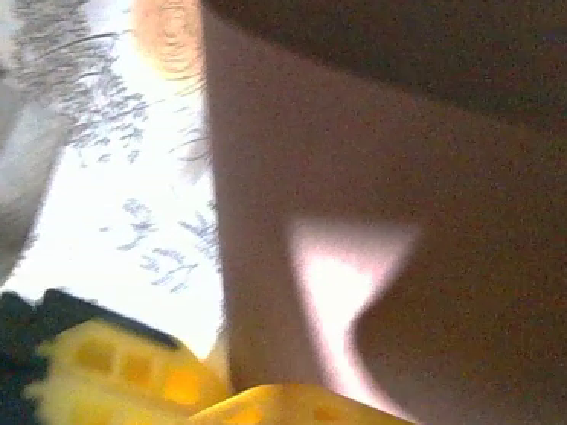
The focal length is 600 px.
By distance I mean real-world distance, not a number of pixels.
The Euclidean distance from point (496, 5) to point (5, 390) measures 12.4 cm.
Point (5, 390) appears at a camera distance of 12.6 cm.
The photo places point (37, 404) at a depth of 12.5 cm.
